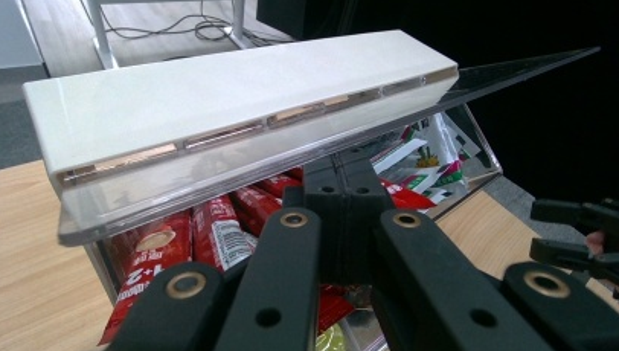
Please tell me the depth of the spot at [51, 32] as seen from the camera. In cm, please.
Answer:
169.8 cm
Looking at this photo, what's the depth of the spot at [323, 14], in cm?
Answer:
156.5 cm
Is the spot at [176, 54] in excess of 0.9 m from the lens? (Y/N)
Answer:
Y
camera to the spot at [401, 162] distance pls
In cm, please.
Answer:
22.9 cm
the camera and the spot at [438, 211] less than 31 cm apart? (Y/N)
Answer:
Y
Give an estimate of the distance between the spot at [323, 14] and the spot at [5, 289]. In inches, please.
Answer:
61.7 in
